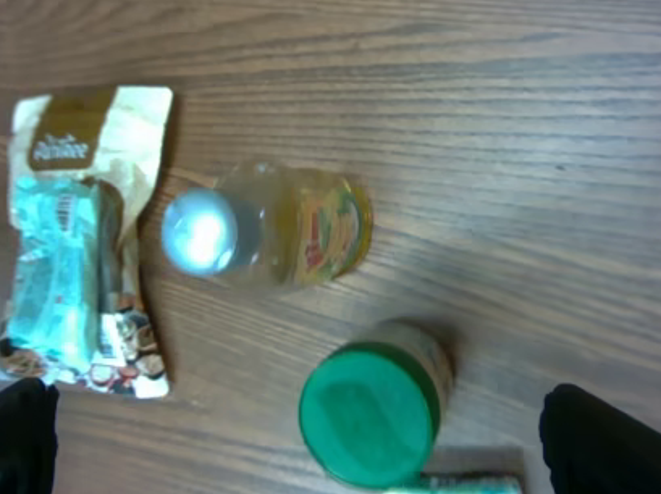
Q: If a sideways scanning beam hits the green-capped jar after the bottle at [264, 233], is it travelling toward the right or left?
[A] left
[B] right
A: [B] right
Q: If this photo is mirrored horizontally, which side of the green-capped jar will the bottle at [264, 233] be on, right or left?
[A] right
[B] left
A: [A] right
